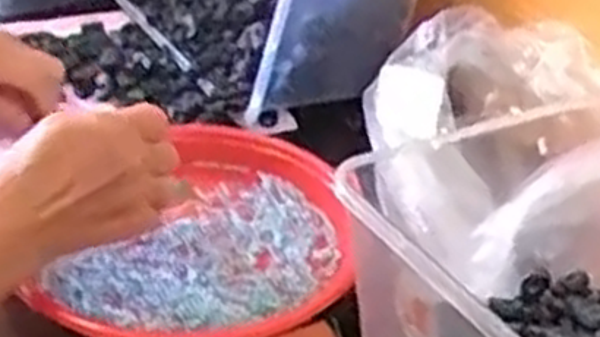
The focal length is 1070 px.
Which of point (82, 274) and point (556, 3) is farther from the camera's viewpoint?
point (556, 3)

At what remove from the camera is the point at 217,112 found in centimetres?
88.0

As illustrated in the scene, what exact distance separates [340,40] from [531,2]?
6.59 inches

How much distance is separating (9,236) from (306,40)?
330 millimetres

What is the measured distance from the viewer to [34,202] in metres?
0.629

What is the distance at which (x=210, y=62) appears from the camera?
91.2 cm

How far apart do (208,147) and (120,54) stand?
0.621 ft

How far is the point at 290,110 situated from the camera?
90.3 centimetres

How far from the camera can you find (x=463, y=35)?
0.847 m

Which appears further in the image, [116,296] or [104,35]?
[104,35]

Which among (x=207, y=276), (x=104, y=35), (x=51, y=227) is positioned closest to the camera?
(x=51, y=227)

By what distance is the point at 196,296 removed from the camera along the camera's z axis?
26.98 inches

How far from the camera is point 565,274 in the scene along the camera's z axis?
0.697 metres

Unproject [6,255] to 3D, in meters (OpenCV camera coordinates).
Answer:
(-0.167, 0.050, 0.614)

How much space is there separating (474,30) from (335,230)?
0.722 ft

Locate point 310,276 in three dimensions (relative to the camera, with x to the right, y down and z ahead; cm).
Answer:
(0.7, 7.2, 71.7)

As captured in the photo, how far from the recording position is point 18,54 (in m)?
0.823

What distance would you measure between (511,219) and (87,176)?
0.263m

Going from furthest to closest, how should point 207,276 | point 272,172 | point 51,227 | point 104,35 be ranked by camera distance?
point 104,35 > point 272,172 > point 207,276 > point 51,227

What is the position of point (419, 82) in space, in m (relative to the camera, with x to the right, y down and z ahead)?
(0.089, -0.064, 0.800)

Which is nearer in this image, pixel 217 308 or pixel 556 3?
pixel 217 308

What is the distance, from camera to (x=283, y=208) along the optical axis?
30.48 inches

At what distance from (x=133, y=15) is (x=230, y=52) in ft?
0.590
